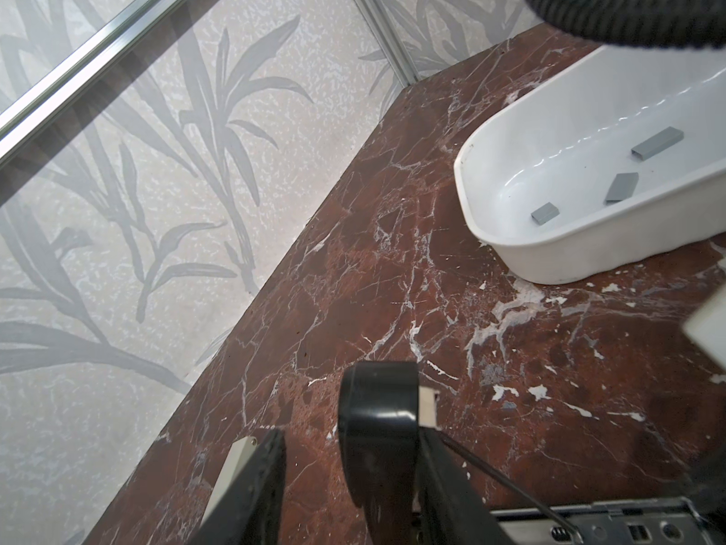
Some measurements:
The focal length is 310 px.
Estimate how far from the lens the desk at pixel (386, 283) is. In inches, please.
14.2
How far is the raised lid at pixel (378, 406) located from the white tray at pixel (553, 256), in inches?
7.1
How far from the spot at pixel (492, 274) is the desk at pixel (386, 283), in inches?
4.8
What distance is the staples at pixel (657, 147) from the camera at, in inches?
9.6
